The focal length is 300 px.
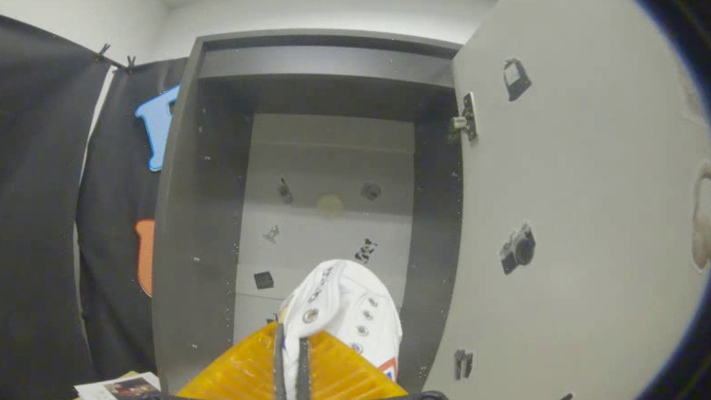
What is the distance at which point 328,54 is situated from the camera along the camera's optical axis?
1.210 ft

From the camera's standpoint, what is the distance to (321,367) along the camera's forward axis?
0.10 meters

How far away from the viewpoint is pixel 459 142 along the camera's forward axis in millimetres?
364

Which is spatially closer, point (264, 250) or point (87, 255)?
point (264, 250)

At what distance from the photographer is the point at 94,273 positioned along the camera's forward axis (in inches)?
25.46

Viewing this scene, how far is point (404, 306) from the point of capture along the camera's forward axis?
52.7 cm

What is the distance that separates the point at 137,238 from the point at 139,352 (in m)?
0.44

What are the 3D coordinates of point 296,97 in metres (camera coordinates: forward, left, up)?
(0.472, 0.092, 0.203)

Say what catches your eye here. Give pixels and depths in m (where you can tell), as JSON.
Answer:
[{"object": "shoe cabinet door", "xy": [583, 240]}, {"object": "small booklet", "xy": [117, 395], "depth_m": 0.385}, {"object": "white shoe", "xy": [350, 311]}, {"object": "open shoe cabinet", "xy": [205, 222], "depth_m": 0.379}, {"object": "metal hinge", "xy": [465, 119], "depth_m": 0.326}]

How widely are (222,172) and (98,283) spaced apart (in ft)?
2.38

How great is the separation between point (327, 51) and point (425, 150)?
0.862 feet

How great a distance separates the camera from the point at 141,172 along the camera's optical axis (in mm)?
764

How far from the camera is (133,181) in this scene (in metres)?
0.76

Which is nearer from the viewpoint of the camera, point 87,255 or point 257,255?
point 257,255

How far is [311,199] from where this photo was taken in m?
0.57

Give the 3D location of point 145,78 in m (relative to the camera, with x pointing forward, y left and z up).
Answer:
(0.838, 0.767, 0.569)

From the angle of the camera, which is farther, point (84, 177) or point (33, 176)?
point (84, 177)

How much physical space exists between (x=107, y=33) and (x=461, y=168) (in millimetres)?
1857
